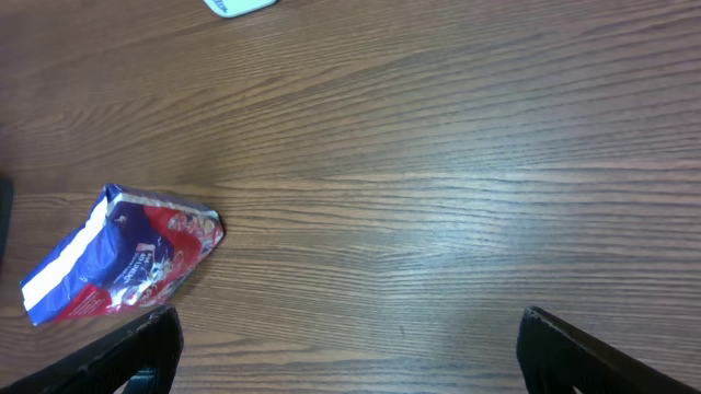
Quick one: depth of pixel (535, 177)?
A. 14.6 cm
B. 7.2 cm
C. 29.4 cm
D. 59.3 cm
C

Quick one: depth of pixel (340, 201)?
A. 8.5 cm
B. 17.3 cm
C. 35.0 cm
C

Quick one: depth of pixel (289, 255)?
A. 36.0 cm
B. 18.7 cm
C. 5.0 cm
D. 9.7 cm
A

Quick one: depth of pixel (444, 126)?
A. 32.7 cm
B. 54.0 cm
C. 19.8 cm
A

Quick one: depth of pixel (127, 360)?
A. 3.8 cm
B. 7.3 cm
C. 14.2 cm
B

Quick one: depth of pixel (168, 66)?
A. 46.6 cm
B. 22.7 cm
A

